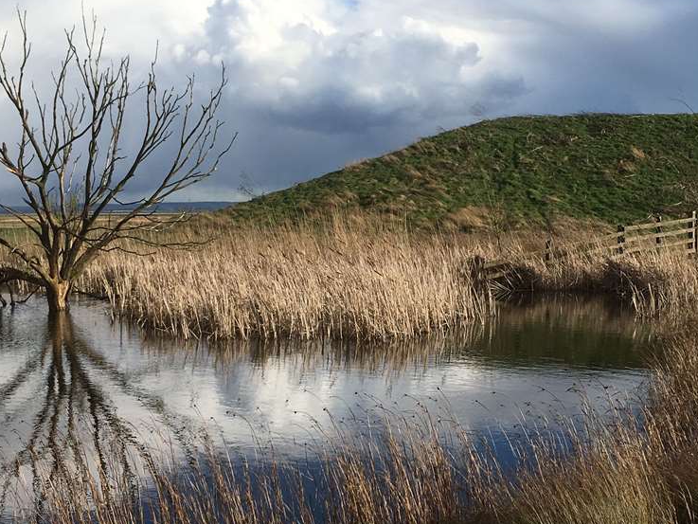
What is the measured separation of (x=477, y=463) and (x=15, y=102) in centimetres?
1581

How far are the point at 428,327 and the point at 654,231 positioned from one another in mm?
13293

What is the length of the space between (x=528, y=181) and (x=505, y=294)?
1006 inches

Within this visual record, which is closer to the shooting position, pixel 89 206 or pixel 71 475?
pixel 71 475

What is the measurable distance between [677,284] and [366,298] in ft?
25.3

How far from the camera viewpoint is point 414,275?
20.2m

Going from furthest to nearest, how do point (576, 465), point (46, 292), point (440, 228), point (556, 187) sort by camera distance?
point (556, 187)
point (440, 228)
point (46, 292)
point (576, 465)

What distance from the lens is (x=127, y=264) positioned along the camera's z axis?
2436 centimetres

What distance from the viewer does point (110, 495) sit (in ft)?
24.8

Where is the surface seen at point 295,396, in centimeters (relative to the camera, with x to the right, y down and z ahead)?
(-72, 183, 1285)

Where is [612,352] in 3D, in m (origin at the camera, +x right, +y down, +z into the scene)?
(4.52, 1.56, 15.78)

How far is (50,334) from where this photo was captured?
19250 millimetres

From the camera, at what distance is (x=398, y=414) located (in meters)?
11.2

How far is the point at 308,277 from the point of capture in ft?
65.8

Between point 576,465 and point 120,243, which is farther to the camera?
point 120,243

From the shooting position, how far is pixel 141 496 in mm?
8547

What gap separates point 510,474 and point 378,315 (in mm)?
9823

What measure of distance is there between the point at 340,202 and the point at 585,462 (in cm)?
4132

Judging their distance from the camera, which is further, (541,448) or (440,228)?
(440,228)

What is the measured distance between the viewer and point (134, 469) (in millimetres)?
9564

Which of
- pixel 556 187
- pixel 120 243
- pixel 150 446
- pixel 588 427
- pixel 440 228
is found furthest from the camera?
pixel 556 187

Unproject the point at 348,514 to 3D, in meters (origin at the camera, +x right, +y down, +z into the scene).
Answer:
(0.00, 1.89, 7.02)

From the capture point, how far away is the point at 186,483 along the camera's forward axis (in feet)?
28.6
